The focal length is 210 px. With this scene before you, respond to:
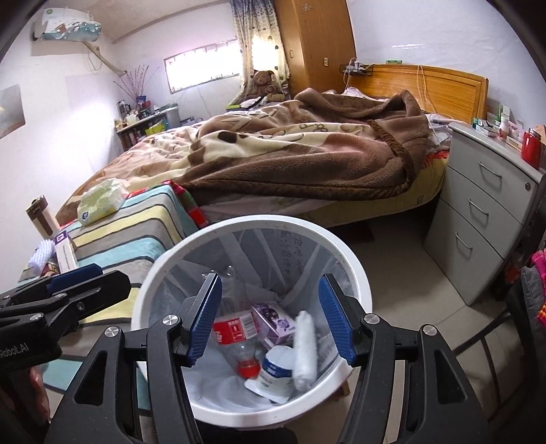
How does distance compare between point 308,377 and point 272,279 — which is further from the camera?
point 272,279

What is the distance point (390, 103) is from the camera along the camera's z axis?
637 millimetres

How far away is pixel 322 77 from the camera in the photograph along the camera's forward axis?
1533 millimetres

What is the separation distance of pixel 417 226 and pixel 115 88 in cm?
329.8

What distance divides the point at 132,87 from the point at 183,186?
2666mm

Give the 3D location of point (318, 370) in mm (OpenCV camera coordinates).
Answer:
(57, 161, 191)

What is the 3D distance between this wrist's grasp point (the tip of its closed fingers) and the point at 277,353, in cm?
15.6

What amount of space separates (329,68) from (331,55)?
0.15 metres

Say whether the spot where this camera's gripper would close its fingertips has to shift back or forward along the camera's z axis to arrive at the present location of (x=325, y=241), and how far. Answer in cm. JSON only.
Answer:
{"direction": "forward", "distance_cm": 9.7}

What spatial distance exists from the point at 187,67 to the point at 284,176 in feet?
8.43

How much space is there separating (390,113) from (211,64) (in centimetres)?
235.6

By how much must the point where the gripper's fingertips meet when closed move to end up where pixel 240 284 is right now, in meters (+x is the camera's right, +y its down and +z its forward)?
(-0.045, 0.054, 0.190)

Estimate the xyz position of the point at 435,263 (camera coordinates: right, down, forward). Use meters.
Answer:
(0.731, 0.160, 0.693)

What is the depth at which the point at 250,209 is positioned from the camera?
1.751 feet

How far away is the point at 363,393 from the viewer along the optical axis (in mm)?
42

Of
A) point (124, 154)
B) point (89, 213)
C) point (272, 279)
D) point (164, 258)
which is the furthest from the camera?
point (124, 154)

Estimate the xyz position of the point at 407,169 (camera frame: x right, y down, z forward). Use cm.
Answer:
(40.2, -16.3, 49.1)

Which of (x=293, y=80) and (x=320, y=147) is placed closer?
(x=320, y=147)

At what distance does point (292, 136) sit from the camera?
2.316ft

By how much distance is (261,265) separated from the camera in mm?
309

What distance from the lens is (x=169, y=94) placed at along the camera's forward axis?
207.4 cm

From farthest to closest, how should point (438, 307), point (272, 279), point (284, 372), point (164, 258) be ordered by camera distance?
point (438, 307) > point (272, 279) > point (164, 258) > point (284, 372)

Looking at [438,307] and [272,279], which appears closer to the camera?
[272,279]

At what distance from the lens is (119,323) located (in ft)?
0.57

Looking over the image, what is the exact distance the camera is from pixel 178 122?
2244mm

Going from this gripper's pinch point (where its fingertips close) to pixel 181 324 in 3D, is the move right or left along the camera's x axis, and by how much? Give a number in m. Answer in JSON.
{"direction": "left", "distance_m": 0.036}

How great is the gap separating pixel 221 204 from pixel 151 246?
0.27 m
